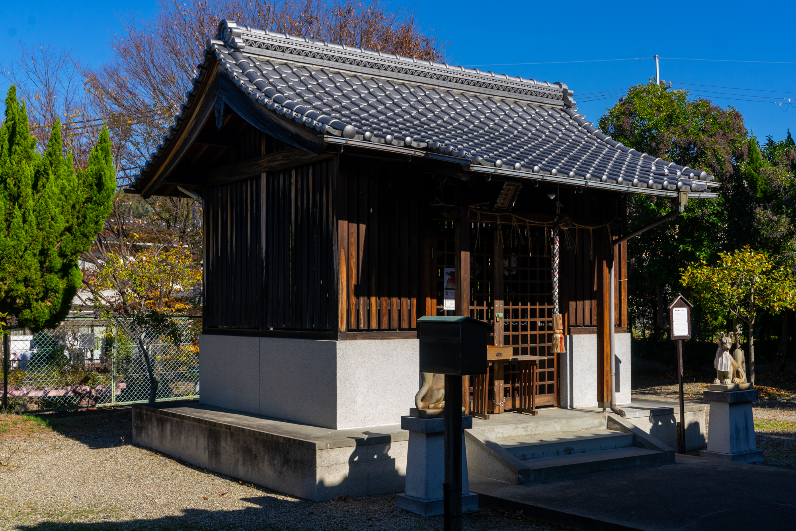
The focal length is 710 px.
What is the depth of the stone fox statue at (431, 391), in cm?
656.6
